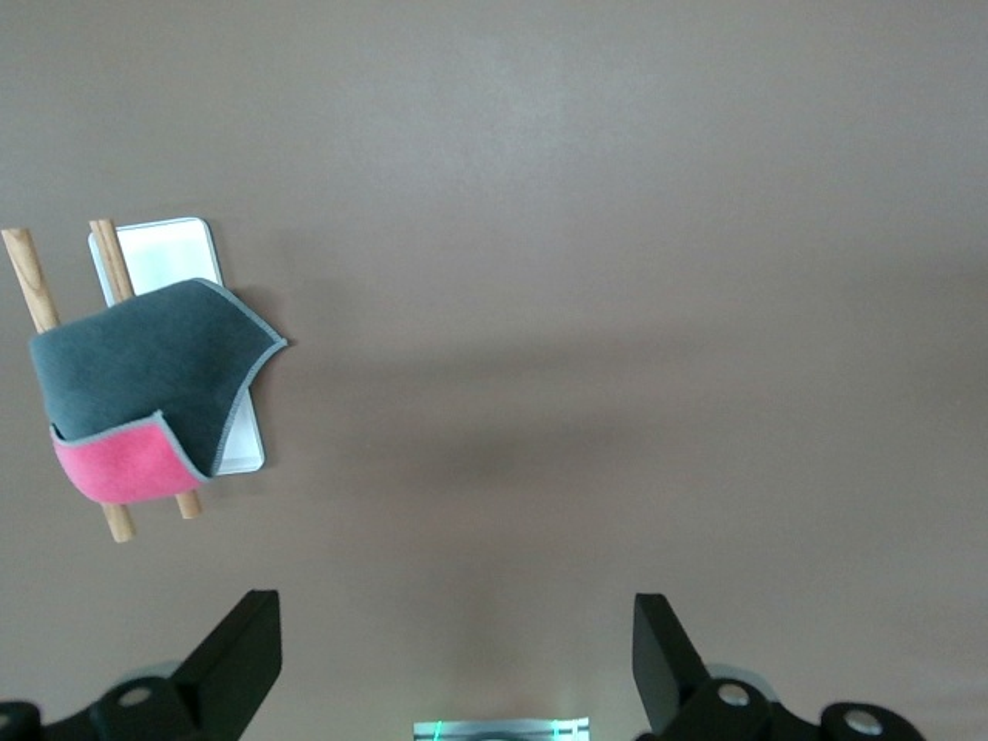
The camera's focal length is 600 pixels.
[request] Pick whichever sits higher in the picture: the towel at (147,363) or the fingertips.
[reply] The towel at (147,363).
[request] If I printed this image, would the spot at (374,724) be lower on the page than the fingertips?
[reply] Yes.
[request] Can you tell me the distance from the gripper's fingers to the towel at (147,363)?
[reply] 377 millimeters.
